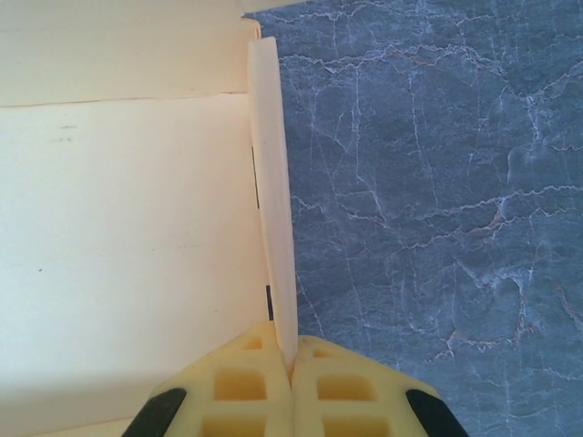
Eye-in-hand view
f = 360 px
depth diff the surface at (382,201) - the thin upright side wall at (271,192): 57 mm
